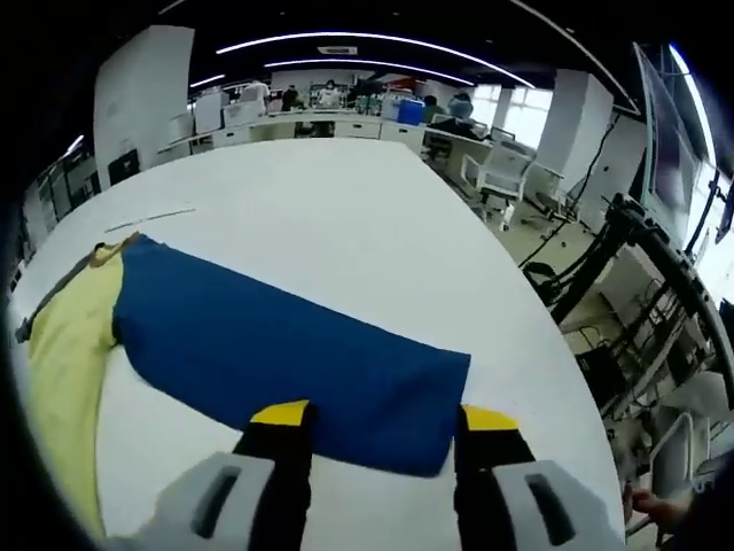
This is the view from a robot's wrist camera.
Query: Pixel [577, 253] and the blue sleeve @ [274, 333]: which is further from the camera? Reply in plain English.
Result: Of the two, pixel [577, 253] and the blue sleeve @ [274, 333], the farther is pixel [577, 253].
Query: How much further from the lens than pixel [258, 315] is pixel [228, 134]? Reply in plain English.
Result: Along the optical axis, pixel [228, 134] is offset behind pixel [258, 315] by 130.8 cm.
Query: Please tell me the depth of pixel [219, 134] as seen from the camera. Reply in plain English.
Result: From the viewpoint of this photo, pixel [219, 134] is 144.2 cm away.
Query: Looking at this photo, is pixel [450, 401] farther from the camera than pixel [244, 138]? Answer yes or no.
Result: no
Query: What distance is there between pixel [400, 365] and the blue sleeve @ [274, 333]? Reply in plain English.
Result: The vector from pixel [400, 365] to the blue sleeve @ [274, 333] has a length of 8.8 cm.
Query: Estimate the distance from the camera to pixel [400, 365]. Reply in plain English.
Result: The picture puts pixel [400, 365] at a depth of 14.9 cm.
